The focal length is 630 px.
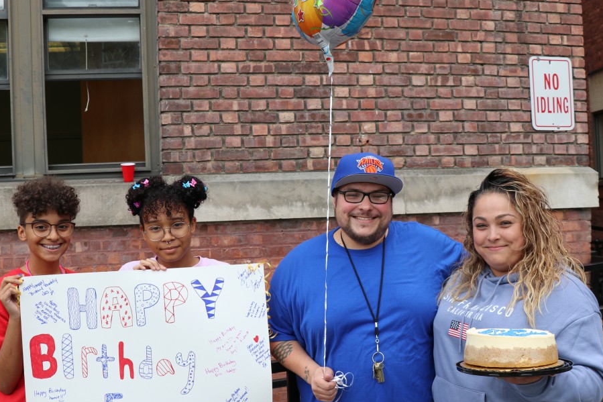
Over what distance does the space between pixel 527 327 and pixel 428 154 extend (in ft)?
10.4

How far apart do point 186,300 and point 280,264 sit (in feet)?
1.27

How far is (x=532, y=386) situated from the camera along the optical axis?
1.79m

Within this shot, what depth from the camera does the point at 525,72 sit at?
517 centimetres

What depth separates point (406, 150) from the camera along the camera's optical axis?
16.2 ft

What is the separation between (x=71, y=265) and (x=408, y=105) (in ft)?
9.18

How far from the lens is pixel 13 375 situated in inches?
83.1

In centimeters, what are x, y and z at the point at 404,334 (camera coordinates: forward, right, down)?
(218, 36, 47)

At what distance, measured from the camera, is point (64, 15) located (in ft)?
15.6

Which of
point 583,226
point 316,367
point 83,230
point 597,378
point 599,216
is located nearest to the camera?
point 597,378

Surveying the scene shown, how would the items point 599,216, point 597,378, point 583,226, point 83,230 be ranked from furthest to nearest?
point 599,216, point 583,226, point 83,230, point 597,378

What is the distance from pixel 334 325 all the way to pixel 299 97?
284 centimetres

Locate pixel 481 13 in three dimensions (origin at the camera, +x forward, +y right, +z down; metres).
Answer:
(5.12, 1.46, -1.51)

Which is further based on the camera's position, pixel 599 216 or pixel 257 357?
pixel 599 216

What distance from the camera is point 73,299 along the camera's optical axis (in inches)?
88.6

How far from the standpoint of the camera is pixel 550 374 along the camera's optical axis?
1.68 metres

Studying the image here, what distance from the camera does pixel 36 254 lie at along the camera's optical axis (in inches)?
88.6

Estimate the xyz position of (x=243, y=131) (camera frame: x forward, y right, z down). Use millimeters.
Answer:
(4672, -429, -512)

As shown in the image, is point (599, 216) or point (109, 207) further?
point (599, 216)

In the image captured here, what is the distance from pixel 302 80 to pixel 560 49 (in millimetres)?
2215

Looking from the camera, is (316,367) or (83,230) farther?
(83,230)

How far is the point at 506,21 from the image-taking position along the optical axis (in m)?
5.16

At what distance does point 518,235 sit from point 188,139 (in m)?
3.01
